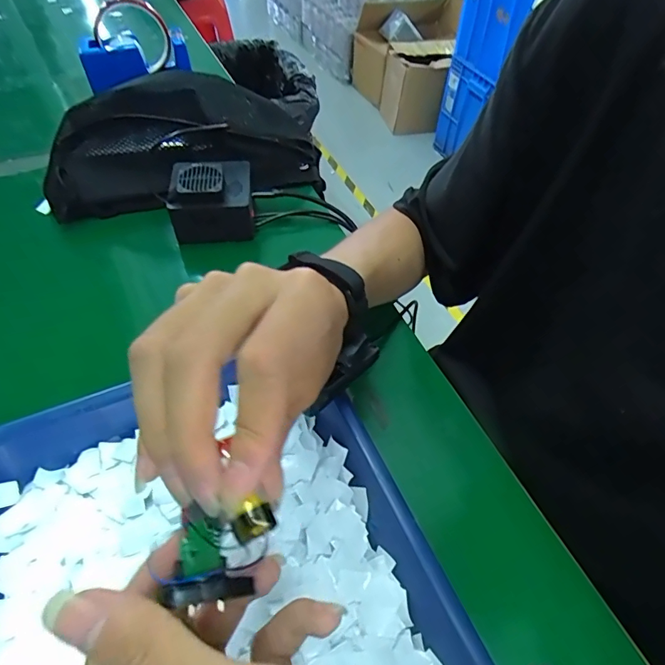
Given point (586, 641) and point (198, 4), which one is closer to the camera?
point (586, 641)

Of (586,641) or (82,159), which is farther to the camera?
(82,159)

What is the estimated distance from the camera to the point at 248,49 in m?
1.285

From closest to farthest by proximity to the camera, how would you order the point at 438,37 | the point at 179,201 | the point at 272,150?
1. the point at 179,201
2. the point at 272,150
3. the point at 438,37

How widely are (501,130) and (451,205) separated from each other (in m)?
0.069

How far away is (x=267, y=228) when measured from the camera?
468 mm

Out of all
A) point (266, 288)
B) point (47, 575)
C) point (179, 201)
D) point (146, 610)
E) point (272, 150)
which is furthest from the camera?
point (272, 150)

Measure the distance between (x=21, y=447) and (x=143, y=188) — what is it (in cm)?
28.8

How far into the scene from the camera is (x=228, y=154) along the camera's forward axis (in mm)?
471

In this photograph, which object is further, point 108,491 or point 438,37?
point 438,37

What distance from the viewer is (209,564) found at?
162mm

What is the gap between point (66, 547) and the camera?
267 millimetres

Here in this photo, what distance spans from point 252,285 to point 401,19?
2.523 metres

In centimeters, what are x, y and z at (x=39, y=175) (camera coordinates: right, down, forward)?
(-33.3, -17.9, 51.2)

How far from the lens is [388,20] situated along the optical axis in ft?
7.177

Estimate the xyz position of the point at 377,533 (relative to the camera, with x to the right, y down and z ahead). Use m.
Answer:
(0.027, 0.122, 0.272)

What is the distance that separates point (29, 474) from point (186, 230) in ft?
0.807

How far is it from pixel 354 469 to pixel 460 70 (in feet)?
6.289

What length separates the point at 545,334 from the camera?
0.276m

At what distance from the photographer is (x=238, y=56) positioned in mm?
1261

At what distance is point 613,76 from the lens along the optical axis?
21.5 centimetres

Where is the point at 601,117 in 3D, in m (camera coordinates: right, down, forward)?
(0.133, -0.106, 0.222)

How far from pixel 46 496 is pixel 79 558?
0.052 m
